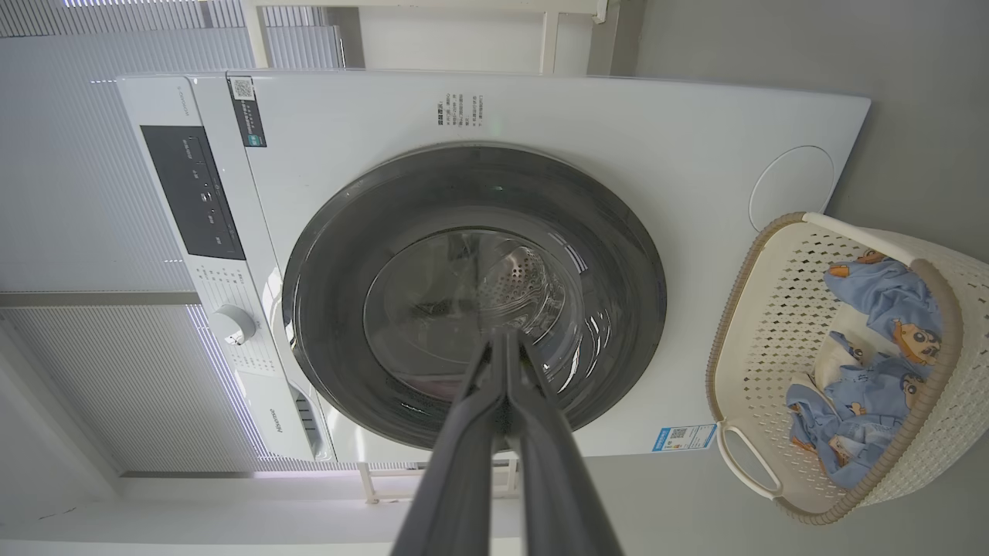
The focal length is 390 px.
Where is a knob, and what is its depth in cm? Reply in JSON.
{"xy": [232, 323], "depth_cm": 47.4}
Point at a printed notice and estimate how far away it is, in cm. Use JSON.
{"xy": [461, 105], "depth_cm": 37.2}
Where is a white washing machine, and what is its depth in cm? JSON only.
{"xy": [413, 209], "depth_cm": 38.8}
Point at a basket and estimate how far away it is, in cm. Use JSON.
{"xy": [781, 311], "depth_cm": 46.2}
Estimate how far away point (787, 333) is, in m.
0.47
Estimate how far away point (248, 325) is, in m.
0.49
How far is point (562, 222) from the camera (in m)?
0.40
